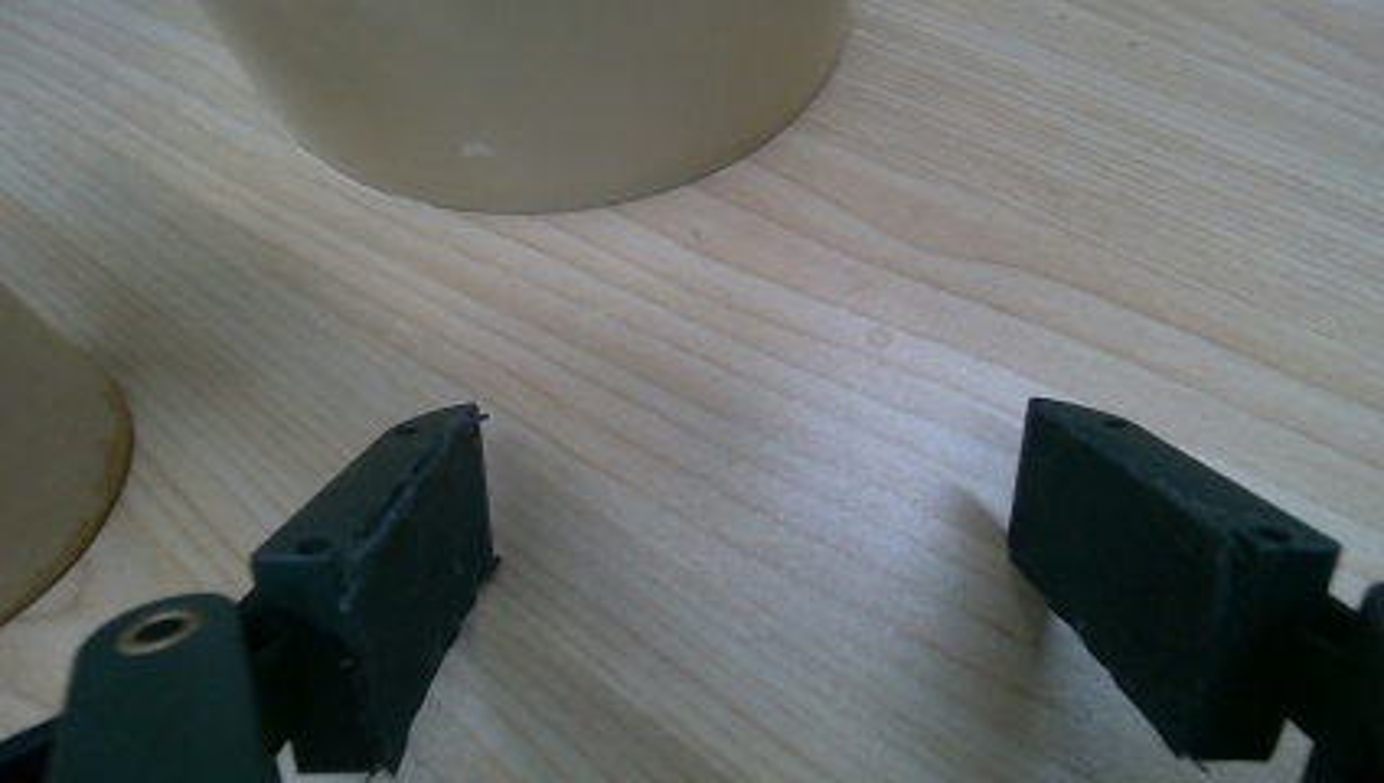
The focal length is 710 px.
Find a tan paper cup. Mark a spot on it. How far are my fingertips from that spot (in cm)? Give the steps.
Where the fingertips would meet: at (747, 432), depth ≈ 11.2 cm
Tan paper cup: at (481, 106), depth ≈ 11.2 cm
Ahead = object depth − fingertip depth = 11.2 − 11.2 = 0.0 cm
Right of the fingertips ≈ -4.2 cm
Down from the fingertips ≈ -5.2 cm
Distance = √(ahead² + right² + down²) = √(0.0² + (-4.2)² + (-5.2)²) = 6.7 cm
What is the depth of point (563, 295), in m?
0.125
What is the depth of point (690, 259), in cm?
12.8
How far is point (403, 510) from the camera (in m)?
0.065
